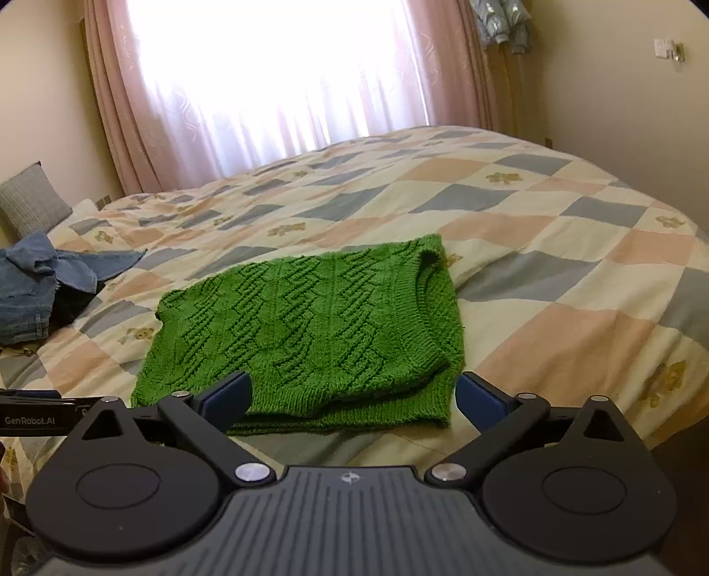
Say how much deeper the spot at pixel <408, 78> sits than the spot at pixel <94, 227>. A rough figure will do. 87 centimeters, approximately.
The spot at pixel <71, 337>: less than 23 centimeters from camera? no
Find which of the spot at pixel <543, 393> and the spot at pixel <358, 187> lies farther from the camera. The spot at pixel <358, 187> is farther.
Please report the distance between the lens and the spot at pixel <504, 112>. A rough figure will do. Around 187 centimeters.
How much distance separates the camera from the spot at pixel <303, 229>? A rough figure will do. The spot at pixel <303, 229> sits about 67 centimeters away.
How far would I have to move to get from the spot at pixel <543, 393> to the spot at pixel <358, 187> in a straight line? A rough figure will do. That's roughly 66 centimeters.
